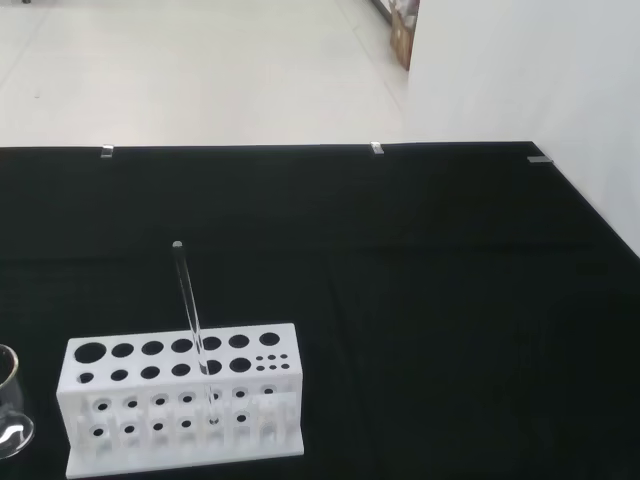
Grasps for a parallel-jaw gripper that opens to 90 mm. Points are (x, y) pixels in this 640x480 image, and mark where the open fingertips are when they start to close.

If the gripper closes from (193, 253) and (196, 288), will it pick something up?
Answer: Yes

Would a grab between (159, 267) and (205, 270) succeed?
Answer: Yes

